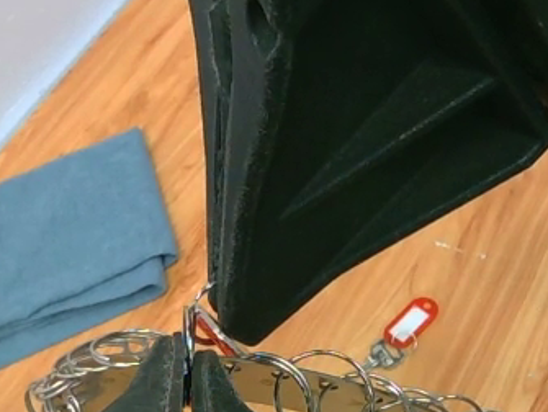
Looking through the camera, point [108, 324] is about 56.2 cm away.
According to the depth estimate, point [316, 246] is 14.1 cm from the camera.
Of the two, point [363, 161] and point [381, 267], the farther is point [381, 267].
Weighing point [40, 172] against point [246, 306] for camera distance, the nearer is point [246, 306].
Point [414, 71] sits 12.4 cm from the camera.
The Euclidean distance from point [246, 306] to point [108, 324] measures 45.3 cm.
